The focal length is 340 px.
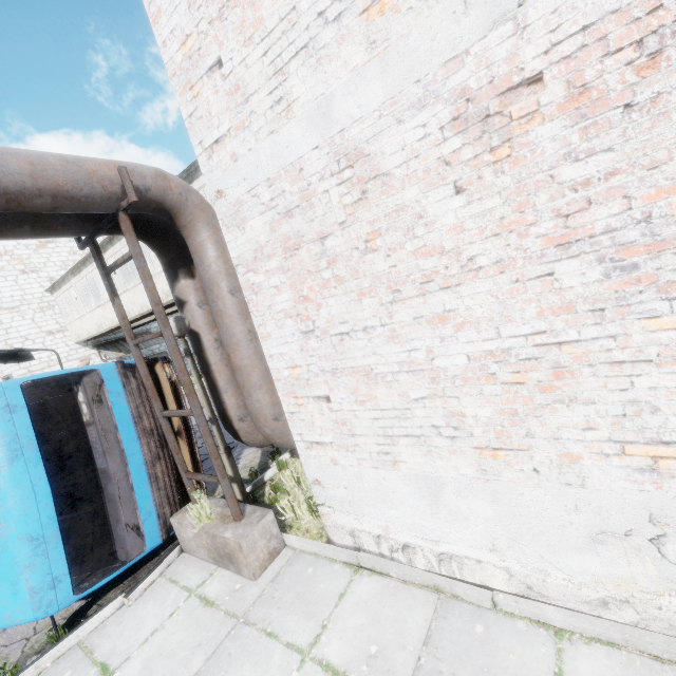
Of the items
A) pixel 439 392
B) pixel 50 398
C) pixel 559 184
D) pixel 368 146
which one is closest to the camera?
pixel 559 184

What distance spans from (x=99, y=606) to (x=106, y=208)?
526 centimetres

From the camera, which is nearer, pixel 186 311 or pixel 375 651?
pixel 375 651

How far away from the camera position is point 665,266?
6.45ft

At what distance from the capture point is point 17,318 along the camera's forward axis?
661 inches

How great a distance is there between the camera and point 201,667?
3.38 m

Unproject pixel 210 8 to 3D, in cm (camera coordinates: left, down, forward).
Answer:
(118, -304, 312)

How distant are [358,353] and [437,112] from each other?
2.04 metres

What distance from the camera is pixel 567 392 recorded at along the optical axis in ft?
7.98

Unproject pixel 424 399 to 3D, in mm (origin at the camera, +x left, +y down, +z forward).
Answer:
(-786, 564, 3086)

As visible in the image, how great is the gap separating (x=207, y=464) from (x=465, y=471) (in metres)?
7.10

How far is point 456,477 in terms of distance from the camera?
313cm

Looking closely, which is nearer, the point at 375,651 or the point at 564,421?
the point at 564,421

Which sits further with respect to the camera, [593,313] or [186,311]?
[186,311]

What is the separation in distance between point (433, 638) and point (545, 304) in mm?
3022

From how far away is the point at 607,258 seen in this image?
2096 mm

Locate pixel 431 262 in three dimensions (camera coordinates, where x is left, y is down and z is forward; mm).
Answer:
(-745, -602, 2693)

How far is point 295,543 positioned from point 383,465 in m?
2.03

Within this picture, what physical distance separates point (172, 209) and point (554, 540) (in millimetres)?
5436

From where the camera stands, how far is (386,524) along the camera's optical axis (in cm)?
381

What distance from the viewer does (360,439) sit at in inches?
144

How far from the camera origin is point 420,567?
3.71m

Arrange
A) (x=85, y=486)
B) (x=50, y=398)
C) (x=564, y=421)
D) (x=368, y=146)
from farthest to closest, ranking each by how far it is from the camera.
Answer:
1. (x=85, y=486)
2. (x=50, y=398)
3. (x=368, y=146)
4. (x=564, y=421)
